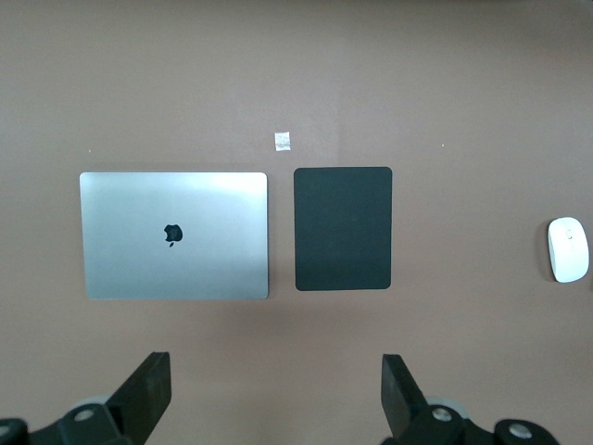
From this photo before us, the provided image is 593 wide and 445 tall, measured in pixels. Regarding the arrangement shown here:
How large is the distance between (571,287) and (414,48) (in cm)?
49.3

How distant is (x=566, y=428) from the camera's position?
65.6 cm

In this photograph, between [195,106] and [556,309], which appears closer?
[195,106]

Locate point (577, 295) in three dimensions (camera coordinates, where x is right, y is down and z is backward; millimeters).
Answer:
(491, 121, -627)

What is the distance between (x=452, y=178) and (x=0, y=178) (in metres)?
0.748

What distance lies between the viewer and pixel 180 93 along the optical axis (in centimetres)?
57.5

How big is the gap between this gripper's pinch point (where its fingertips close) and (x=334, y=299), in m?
0.465

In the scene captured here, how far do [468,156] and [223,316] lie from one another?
49.4 centimetres

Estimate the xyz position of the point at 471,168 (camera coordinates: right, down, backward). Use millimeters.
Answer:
(287, -97, -598)

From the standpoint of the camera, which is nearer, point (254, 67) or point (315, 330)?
point (254, 67)

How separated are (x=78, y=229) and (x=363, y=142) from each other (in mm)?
497

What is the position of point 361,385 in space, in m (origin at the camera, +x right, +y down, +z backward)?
(0.111, 0.283, -0.638)

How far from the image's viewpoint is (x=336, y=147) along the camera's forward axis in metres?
0.590

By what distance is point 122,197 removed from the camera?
58.6 centimetres

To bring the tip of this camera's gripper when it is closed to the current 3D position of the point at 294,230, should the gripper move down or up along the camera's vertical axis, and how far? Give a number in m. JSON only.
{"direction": "up", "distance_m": 0.056}

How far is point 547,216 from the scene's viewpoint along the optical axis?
610 millimetres

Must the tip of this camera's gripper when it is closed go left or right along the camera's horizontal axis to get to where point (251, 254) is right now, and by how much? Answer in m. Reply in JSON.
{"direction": "left", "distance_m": 0.069}

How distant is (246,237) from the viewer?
59.6cm

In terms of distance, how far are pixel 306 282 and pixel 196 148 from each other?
0.940 feet

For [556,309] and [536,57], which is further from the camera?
[556,309]

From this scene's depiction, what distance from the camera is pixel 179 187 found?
23.04 inches

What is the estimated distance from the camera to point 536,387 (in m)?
0.645

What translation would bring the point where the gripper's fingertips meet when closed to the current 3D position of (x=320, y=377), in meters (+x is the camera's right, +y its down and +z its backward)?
(0.047, 0.206, -0.470)

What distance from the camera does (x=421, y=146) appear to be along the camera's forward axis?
1.942ft

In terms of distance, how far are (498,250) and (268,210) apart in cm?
40.2
